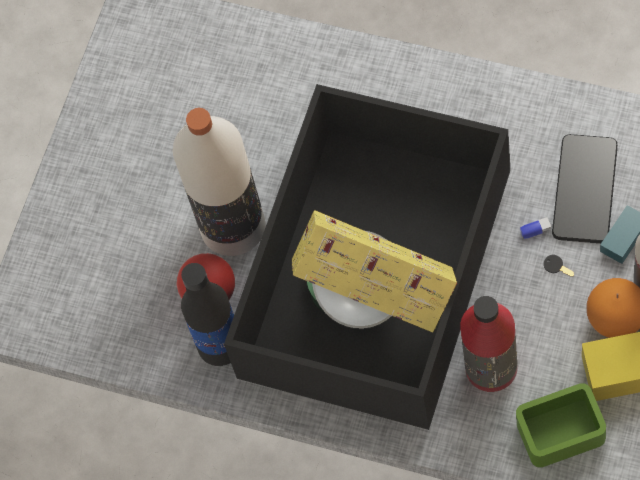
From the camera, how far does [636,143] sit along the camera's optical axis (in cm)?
306.2

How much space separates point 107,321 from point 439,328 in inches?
18.29

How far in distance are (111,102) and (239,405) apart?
48.7 cm

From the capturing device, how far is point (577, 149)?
3.058 m

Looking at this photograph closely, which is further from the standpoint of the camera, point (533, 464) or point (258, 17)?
point (258, 17)

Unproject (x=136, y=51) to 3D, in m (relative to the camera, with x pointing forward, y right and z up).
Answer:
(3.198, -0.255, 0.262)

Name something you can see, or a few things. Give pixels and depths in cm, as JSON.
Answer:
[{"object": "phone", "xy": [584, 188], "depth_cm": 303.3}, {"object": "key", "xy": [556, 265], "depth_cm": 299.7}]

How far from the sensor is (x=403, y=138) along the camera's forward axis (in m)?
3.057

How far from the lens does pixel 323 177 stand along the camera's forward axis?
3.084 metres

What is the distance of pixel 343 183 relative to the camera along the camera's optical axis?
10.097 ft

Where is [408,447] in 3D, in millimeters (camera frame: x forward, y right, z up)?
(2918, 112, -263)

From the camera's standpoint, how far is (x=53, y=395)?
376.9 cm

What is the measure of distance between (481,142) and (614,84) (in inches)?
37.83

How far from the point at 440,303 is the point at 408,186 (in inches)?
10.22

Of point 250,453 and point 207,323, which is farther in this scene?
point 250,453

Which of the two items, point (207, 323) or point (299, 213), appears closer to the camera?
point (207, 323)

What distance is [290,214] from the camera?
9.871 feet

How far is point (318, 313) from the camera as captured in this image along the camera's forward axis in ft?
9.853
